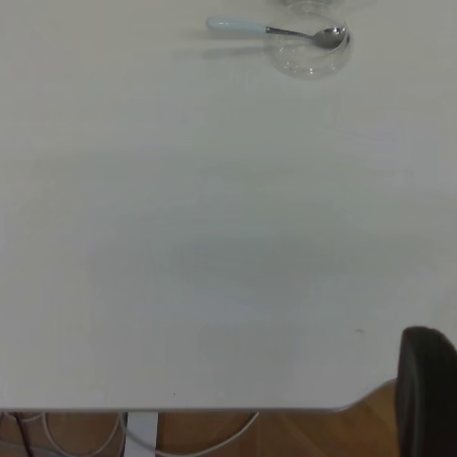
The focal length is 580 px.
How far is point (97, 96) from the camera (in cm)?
57.5
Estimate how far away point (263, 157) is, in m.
0.55
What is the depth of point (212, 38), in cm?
61.1
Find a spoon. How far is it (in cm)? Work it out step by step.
Position in the image: (327, 38)
Endpoints: (207, 27), (343, 38)
Size in the image = √((343 - 207)² + (38 - 27)²) = 136 px
Physical size ≈ 14.3 cm
Depth = focal length × physical size / size in the image = 580 × 14.3 / 136 = 61.0 cm
